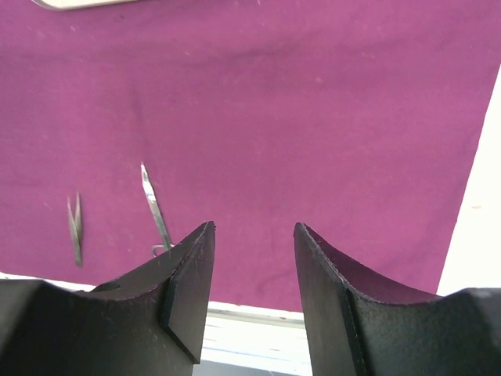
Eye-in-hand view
(1) Left or right of the gripper: the purple cloth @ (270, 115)?
Solution: Right.
